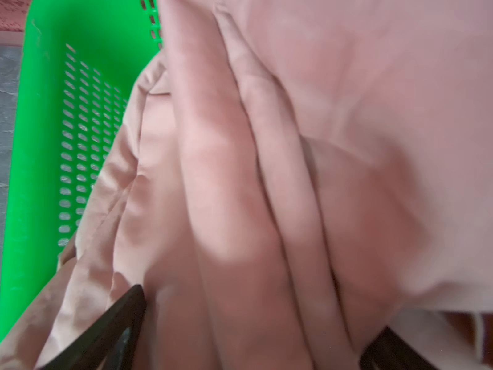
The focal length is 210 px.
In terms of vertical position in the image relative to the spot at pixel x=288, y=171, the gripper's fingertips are further down.
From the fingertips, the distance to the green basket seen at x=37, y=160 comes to 13 centimeters.
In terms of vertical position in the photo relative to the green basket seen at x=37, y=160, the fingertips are further down.
